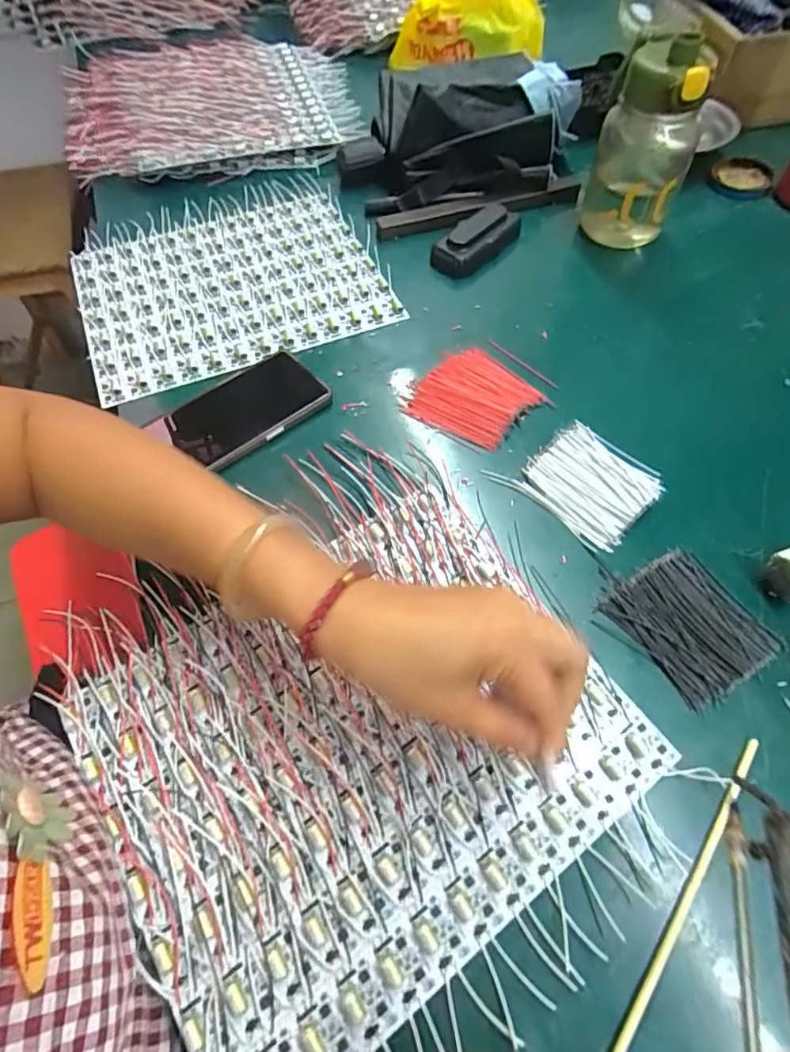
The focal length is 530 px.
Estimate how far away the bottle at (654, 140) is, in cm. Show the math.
Edges: (681, 31), (614, 250)
Physical size ≈ 21.8 cm
Size in pixels = sqrt((681 - 614)^2 + (250 - 31)^2) = 229 px
Distance from the camera = focal length * physical size / size in pixels = 530 * 21.8 / 229 = 50.5 cm
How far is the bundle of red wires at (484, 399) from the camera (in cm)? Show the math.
Edges: (429, 371), (510, 428)
Physical size ≈ 8.5 cm
Size in pixels = sqrt((510 - 429)^2 + (428 - 371)^2) = 99 px
Distance from the camera = focal length * physical size / size in pixels = 530 * 8.5 / 99 = 45.5 cm
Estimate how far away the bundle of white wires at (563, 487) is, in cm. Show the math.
Edges: (486, 470), (606, 553)
Physical size ≈ 11.2 cm
Size in pixels = sqrt((606 - 486)^2 + (553 - 470)^2) = 146 px
Distance from the camera = focal length * physical size / size in pixels = 530 * 11.2 / 146 = 40.7 cm
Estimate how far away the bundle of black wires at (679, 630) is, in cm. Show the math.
Edges: (639, 569), (743, 682)
Physical size ≈ 10.2 cm
Size in pixels = sqrt((743 - 639)^2 + (682 - 569)^2) = 154 px
Distance from the camera = focal length * physical size / size in pixels = 530 * 10.2 / 154 = 35.1 cm
